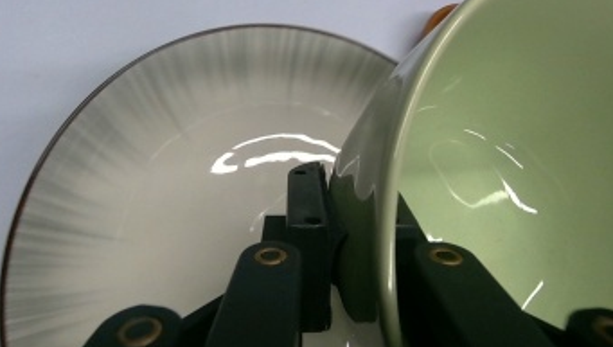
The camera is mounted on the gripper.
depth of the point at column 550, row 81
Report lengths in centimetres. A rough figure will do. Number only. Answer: 14
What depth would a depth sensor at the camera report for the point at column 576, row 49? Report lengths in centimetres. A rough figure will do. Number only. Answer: 12
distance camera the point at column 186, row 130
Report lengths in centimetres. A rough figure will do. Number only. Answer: 15
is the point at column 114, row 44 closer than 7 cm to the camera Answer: No
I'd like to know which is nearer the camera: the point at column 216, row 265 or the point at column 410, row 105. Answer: point at column 410, row 105
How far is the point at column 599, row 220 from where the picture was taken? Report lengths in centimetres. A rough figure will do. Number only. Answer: 15
